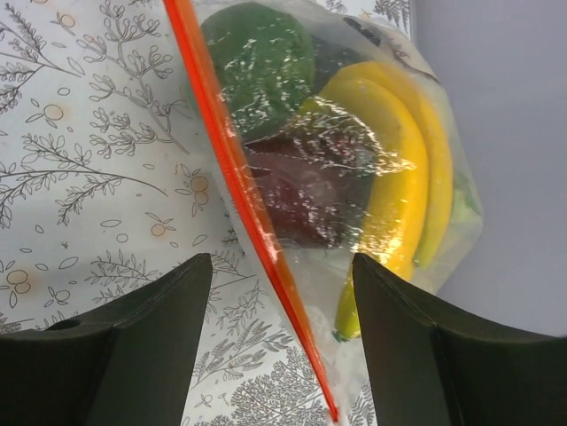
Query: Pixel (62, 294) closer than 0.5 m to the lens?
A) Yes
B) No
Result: A)
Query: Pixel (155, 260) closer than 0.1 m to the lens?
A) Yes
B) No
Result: B)
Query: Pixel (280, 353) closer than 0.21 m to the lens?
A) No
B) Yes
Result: A)
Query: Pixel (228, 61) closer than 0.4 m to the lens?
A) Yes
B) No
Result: A)
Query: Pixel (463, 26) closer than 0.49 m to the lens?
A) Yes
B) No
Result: A)
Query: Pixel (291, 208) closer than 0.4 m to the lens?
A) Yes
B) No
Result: A)
